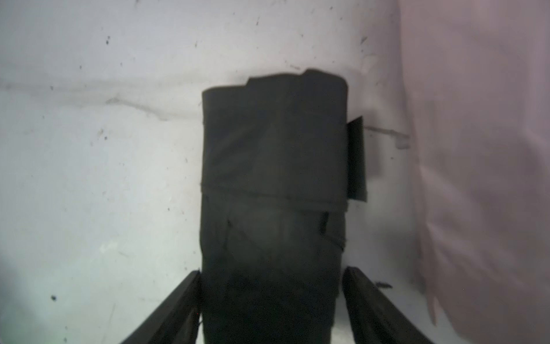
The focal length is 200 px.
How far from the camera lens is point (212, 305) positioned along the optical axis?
0.264 feet

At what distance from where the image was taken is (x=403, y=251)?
9.2 cm

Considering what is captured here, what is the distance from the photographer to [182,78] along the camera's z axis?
0.375 feet

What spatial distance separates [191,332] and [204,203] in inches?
2.05

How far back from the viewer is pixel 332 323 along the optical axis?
8.2 cm

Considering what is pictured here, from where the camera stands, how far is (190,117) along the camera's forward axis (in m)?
0.113

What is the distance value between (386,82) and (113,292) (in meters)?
0.194

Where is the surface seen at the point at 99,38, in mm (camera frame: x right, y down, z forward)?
(-116, -83, 127)

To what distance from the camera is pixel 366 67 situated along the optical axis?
0.096 meters

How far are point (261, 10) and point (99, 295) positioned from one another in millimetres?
189

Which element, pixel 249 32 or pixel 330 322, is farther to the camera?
pixel 249 32

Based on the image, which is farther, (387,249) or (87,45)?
(87,45)

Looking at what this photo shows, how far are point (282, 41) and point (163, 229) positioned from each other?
0.121 m

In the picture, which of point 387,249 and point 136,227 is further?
point 136,227

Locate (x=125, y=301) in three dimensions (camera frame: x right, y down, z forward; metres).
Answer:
(-0.094, 0.075, 0.121)

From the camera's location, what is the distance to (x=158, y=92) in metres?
0.117

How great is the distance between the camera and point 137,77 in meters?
0.120

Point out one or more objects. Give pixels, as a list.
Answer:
- black umbrella (273, 167)
